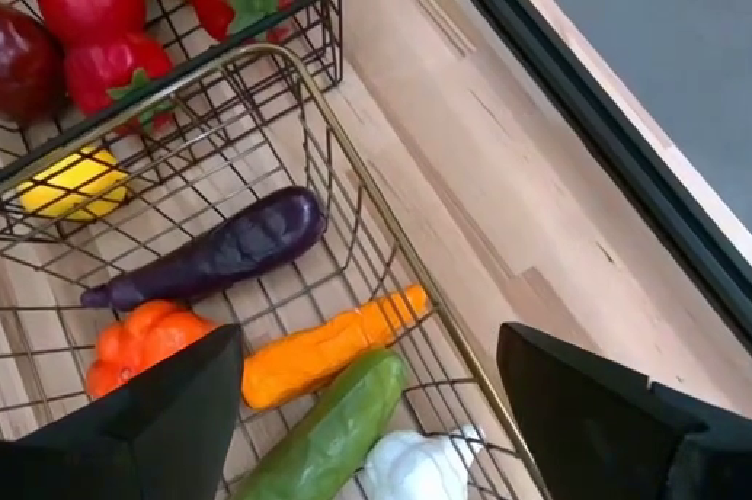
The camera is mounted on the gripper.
Q: What is the remaining forward travel for the fingers to reach the purple eggplant seen at (x=217, y=250), in mm?
A: 176 mm
Q: Would you say the purple eggplant seen at (x=217, y=250) is left or right of the gripper?
A: left
